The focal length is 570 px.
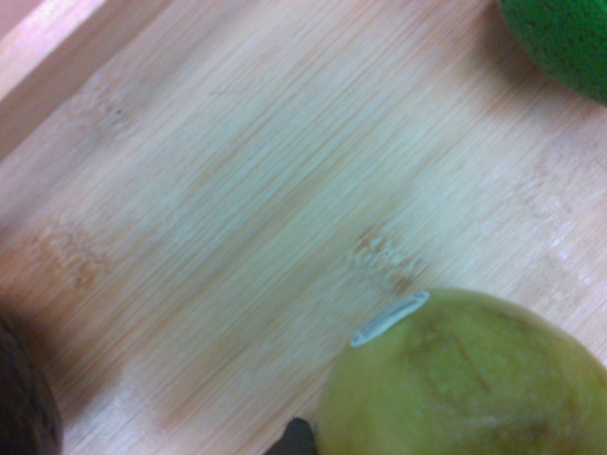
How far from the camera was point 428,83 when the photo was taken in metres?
0.150

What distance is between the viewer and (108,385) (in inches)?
5.60

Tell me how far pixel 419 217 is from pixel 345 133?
3.0 centimetres

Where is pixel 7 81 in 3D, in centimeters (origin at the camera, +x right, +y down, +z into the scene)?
(-5.7, -2.7, 11.2)

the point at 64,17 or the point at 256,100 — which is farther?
the point at 256,100

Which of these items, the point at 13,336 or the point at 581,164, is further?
the point at 581,164

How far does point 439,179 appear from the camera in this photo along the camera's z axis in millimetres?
152

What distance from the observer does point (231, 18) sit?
141 mm

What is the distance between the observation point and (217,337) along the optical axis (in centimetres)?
14.6

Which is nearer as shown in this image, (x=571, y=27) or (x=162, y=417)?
(x=571, y=27)

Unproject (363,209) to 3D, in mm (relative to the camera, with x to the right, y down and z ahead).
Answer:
(15, -3, 149)

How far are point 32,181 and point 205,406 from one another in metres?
0.069

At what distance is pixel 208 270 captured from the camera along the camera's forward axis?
144 mm

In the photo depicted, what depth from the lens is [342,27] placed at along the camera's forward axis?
0.478ft

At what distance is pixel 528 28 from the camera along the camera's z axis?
0.403ft

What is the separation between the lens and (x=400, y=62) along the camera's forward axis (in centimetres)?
14.9

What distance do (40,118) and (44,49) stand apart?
25mm

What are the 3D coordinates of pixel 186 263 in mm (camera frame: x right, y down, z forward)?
(-30, 11, 143)

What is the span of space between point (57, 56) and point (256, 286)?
0.227 feet

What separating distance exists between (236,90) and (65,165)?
0.044m

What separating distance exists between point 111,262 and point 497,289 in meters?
0.100
